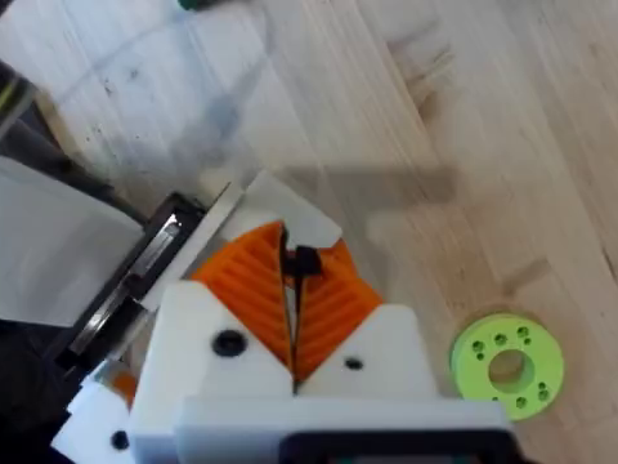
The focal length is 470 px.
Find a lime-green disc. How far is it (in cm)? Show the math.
Pixel: (504, 334)
Opposite edges: (455, 340), (560, 387)
Size in the image = sqrt((560 - 455)^2 + (387 - 340)^2) = 115 px
Actual size: about 9.2 cm
Depth = focal length * actual size / size in the image = 470 * 9.2 / 115 = 37.6 cm
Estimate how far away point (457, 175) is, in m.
0.40
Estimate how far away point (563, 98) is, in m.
0.39
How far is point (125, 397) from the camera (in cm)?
23.6
